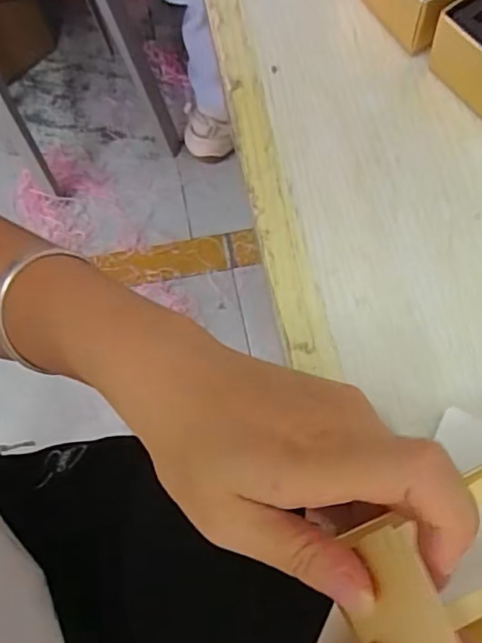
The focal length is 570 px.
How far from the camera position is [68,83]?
1.290 m

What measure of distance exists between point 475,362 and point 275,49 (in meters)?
0.199

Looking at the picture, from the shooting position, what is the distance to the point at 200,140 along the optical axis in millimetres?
1163

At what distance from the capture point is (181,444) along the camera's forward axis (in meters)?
0.187

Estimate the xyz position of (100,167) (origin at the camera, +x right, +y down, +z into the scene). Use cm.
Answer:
(-27.1, -29.7, 124.6)

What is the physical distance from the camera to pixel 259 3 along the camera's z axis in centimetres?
34.0

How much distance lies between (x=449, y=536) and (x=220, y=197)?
3.429 feet

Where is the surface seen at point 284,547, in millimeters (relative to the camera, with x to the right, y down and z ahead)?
(14, 72, 170)

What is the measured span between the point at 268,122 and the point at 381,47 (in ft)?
0.248

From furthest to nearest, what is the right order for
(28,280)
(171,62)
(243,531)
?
(171,62) → (28,280) → (243,531)

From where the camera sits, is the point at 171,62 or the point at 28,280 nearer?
the point at 28,280

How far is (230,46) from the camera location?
32.9 cm

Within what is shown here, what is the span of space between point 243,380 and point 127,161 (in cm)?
109.8

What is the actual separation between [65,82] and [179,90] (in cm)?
23.1

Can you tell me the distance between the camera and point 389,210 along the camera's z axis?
0.921ft

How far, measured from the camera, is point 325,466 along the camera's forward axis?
0.158m

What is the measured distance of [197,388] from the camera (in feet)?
0.659

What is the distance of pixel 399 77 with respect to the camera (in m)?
0.307

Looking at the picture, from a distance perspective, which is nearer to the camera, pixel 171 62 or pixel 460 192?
pixel 460 192

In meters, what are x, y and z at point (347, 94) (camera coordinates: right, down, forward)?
(0.057, -0.114, 0.304)

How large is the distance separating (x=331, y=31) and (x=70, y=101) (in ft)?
3.504

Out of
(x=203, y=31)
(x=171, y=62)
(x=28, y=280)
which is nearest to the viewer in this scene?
(x=28, y=280)
